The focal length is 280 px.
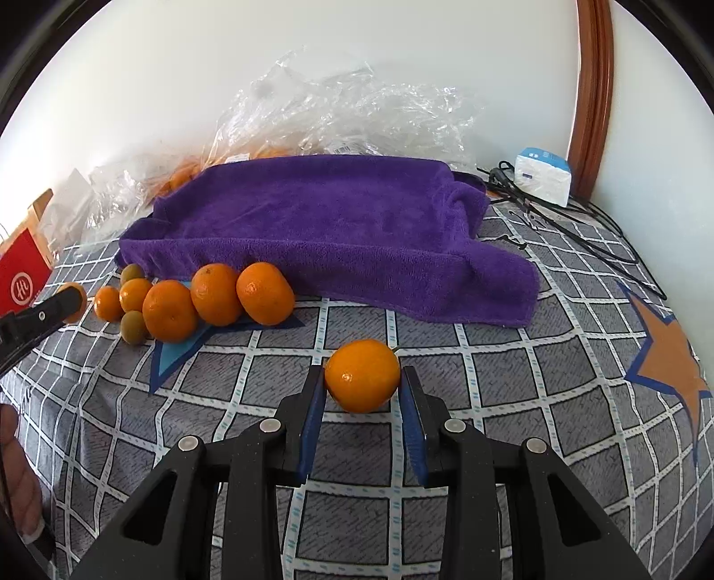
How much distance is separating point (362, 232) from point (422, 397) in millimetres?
171

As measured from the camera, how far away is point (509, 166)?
39.5 centimetres

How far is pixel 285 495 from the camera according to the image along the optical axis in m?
0.096

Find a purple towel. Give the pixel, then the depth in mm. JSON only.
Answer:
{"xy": [335, 232], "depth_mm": 231}

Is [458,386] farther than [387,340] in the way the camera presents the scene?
No

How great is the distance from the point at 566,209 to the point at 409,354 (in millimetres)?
359

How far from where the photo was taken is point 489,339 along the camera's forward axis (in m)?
0.154

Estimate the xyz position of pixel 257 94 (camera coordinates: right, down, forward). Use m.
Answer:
(-0.166, -0.331, 0.319)

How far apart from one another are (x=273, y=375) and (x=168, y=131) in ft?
1.920

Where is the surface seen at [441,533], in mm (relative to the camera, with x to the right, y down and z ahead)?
(33, 96, 82)

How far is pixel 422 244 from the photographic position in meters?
0.218

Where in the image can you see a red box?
[22, 276]

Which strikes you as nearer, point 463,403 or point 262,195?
point 463,403

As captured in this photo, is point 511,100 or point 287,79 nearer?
point 287,79

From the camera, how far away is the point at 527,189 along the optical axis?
32.1 centimetres

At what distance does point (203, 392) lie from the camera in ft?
0.431

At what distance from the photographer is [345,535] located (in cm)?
8.4

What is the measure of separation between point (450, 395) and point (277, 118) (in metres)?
0.454

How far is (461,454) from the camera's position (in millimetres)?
62
